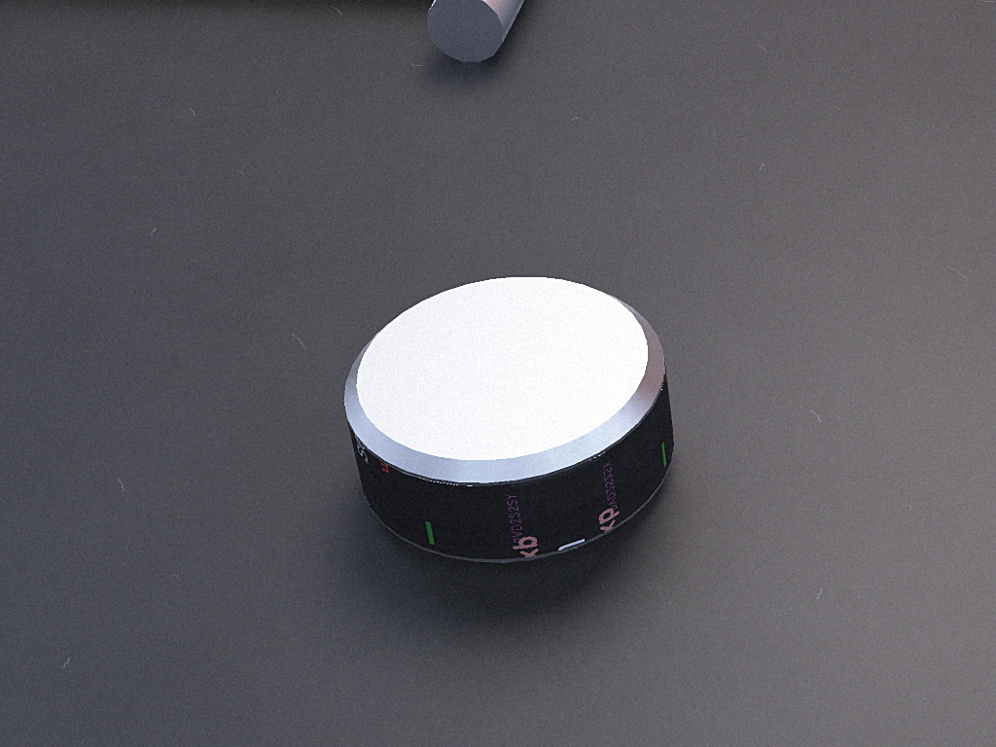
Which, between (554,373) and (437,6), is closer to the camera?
(554,373)

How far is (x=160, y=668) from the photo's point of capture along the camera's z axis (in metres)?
0.64

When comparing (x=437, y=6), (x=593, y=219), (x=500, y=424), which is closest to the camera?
(x=500, y=424)

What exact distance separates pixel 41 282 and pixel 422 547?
0.628 feet

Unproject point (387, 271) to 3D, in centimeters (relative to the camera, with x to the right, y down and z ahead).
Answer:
(-3.3, -3.1, 75.8)

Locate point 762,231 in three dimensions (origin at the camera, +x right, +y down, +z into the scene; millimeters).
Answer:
(79, -42, 749)

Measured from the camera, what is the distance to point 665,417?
65.5cm

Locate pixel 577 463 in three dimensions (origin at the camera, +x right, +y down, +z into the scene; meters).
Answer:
(0.020, 0.023, 0.629)

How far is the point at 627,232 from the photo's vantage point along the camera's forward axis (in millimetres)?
757

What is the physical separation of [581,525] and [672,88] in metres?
0.22

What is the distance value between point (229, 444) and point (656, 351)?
0.13 m

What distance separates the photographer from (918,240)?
28.92 inches

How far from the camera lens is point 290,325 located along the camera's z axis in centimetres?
74.3

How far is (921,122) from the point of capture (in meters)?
0.78

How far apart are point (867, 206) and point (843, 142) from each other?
0.04 meters

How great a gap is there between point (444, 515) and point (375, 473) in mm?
23

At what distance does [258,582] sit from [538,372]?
92mm

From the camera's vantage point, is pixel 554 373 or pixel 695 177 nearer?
pixel 554 373

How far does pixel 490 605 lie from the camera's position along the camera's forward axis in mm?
637

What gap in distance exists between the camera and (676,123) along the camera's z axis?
0.80 meters

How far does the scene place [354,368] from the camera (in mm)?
668

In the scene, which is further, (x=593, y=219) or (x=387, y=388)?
(x=593, y=219)

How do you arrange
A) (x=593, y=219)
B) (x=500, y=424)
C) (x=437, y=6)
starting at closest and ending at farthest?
(x=500, y=424)
(x=593, y=219)
(x=437, y=6)
